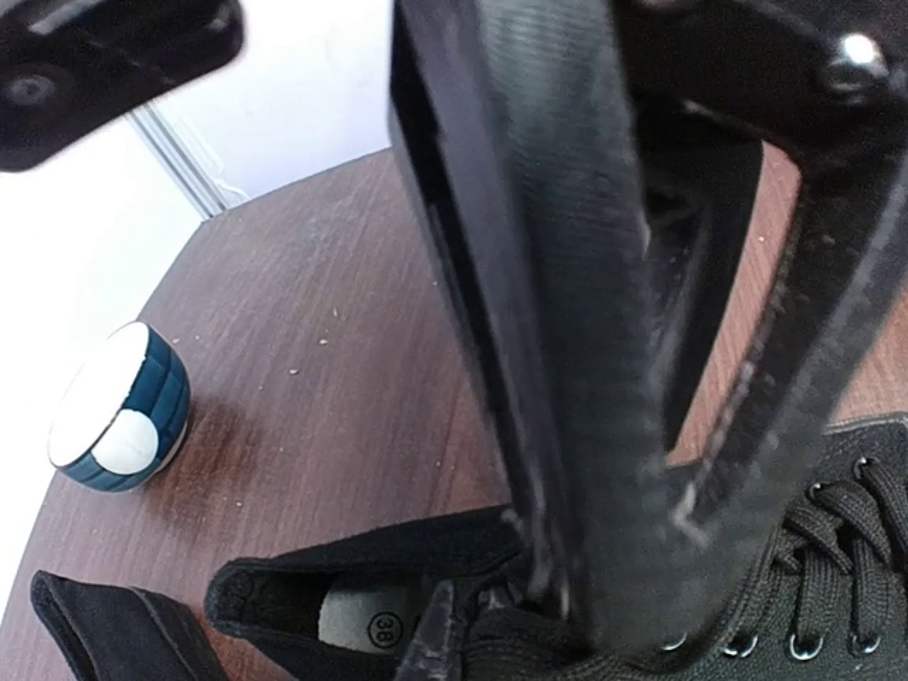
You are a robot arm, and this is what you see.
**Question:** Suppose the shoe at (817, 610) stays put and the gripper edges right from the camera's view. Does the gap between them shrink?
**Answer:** Yes

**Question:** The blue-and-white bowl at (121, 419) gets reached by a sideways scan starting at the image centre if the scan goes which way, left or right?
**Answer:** Left

